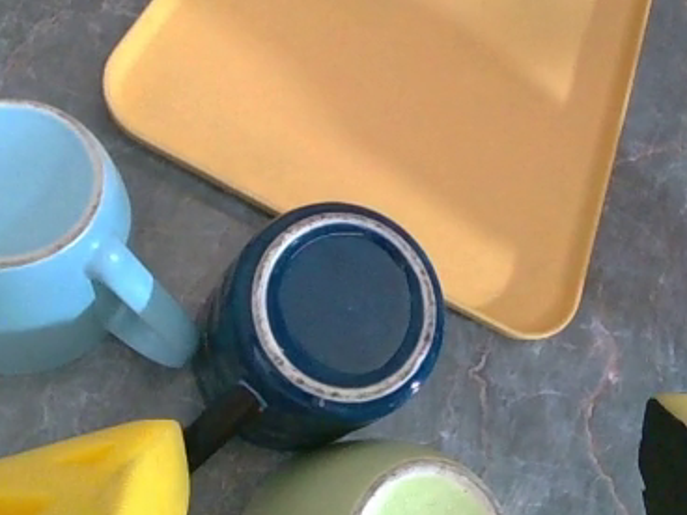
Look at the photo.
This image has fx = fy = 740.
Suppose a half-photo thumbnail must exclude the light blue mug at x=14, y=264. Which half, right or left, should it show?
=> right
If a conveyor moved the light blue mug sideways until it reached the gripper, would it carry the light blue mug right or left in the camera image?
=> right
